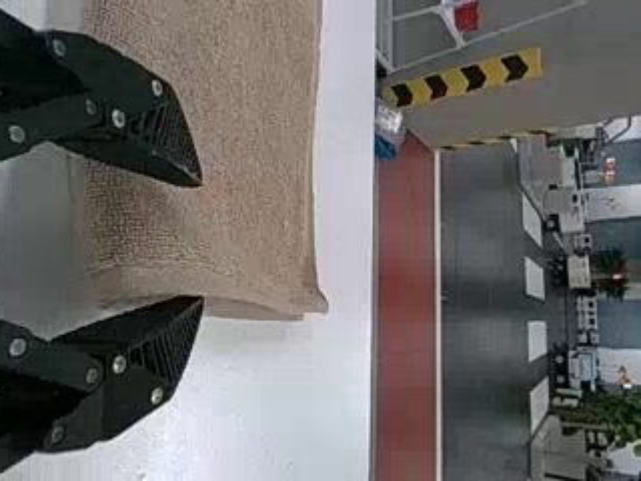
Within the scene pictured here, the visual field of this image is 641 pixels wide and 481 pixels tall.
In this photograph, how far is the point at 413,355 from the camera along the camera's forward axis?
255.0 cm

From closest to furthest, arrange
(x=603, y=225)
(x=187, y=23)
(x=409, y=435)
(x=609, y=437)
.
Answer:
(x=187, y=23), (x=409, y=435), (x=609, y=437), (x=603, y=225)

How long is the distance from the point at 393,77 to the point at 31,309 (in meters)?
2.304

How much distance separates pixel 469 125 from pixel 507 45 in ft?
1.940

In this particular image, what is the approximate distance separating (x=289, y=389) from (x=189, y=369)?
88 millimetres

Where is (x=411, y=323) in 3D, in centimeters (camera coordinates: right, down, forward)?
(54.8, 49.7, 256.6)

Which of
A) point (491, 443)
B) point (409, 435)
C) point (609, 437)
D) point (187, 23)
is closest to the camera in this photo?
point (187, 23)

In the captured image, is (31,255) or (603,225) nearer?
(31,255)

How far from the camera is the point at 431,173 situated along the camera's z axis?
10.029 ft

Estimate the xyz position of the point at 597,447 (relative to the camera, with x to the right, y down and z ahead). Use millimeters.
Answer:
(4964, 3719, 7359)

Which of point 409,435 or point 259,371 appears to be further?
point 409,435

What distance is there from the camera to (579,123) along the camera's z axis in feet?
7.725

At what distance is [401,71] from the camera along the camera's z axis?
87.44 inches

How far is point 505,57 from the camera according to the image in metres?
1.929

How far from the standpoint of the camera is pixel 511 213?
5498mm

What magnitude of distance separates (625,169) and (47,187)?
600.15 inches

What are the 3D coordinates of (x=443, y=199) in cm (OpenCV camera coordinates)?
(94.7, -31.5, 326.9)

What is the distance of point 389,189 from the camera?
2.428 metres

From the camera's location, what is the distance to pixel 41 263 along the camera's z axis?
7.55 inches

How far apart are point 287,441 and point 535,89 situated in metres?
2.228

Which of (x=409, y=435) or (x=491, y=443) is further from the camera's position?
(x=491, y=443)

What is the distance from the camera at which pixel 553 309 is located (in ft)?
27.926

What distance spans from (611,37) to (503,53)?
0.436 meters
